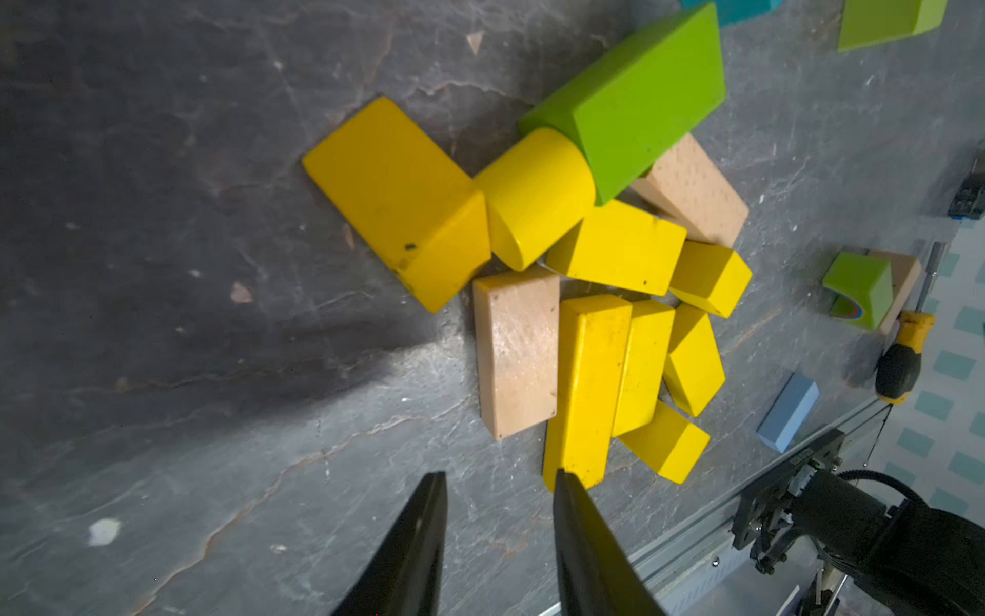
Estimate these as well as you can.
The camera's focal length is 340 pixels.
If a box is put right beside the yellow brick located at <395, 185> on its left-hand side in the picture, is it horizontally closer to the tan block located at <685, 187> than the yellow brick located at <395, 185> is? No.
If the tan block located at <685, 187> and the rounded yellow block located at <538, 185> were lined up directly in front of the lens without changing how far each is from it, which would be at least partly hidden, the tan block located at <685, 187> or the rounded yellow block located at <538, 185>? The tan block.
From the camera's view, which side of the tan block located at <685, 187> should I push, right or left, to slide it away from the yellow brick located at <395, 185>? Left.
Which fits the blank to make this false, farther from or closer to: 'the rounded yellow block located at <538, 185> is ___ the camera than the tan block located at <685, 187>'? Farther from.
